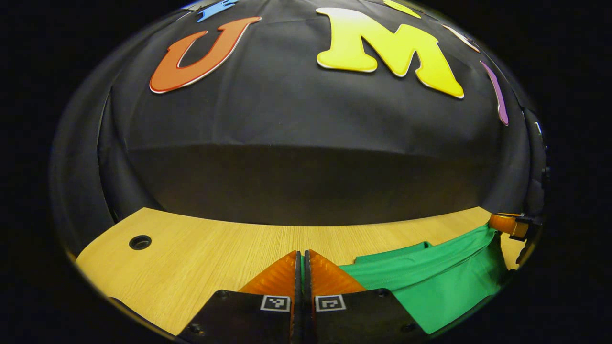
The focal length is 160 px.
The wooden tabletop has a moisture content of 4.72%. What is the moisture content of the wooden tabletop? The tabletop's moisture content is 4.72%.
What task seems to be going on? Possibly handling or folding a green cloth.
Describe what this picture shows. A wide-angle view from above a gripper shows a light wood table with a green cloth on it, in front of a black backdrop with colorful letters.
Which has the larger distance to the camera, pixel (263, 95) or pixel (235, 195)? pixel (235, 195)
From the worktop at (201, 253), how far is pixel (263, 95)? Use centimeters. 29 cm
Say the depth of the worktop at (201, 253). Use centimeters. 17 cm
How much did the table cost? Can't tell from the photo.
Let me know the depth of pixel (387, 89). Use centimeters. 19 cm
